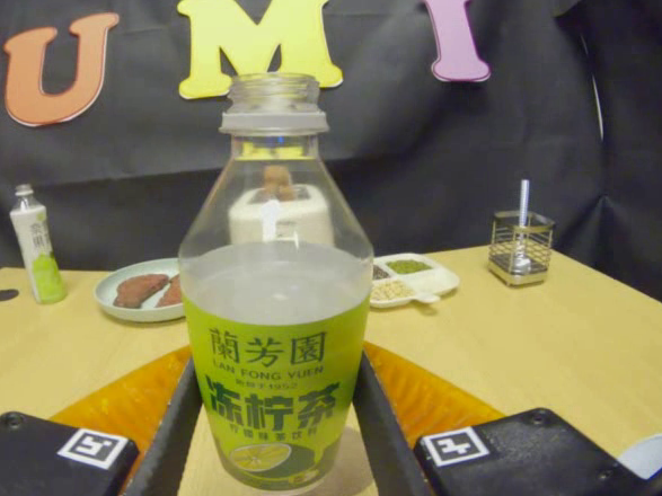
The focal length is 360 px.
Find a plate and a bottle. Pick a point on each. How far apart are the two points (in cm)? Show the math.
Plate: pixel (138, 315), depth ≈ 42.0 cm
Bottle: pixel (273, 247), depth ≈ 10.0 cm
Difference across the image ≈ 23.3 cm
Depth difference = 42.0 − 10.0 = 32.0 cm
Straight-line distance = √(difference across the image² + depth difference²) = √(23.3² + 32.0²) = 39.6 cm
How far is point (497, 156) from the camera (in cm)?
70.0
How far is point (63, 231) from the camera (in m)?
0.691
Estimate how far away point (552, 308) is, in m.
0.325
